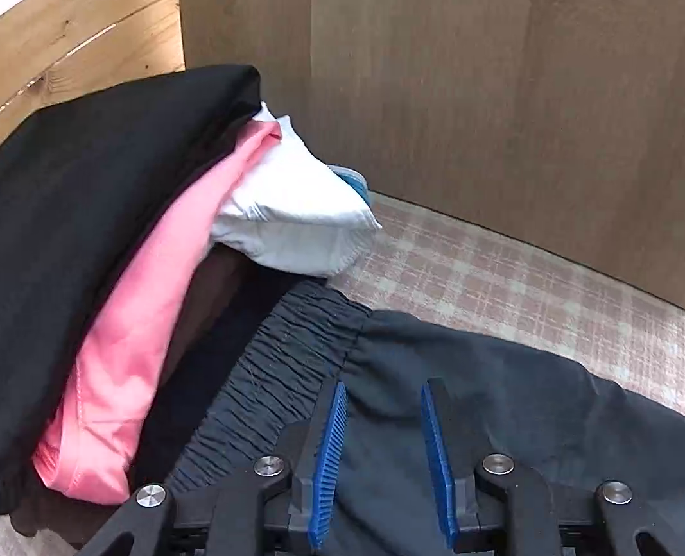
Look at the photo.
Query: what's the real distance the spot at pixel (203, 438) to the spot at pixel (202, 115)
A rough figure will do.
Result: 0.15m.
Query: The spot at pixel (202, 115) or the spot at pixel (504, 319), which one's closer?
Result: The spot at pixel (202, 115).
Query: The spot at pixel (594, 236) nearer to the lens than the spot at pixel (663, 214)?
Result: No.
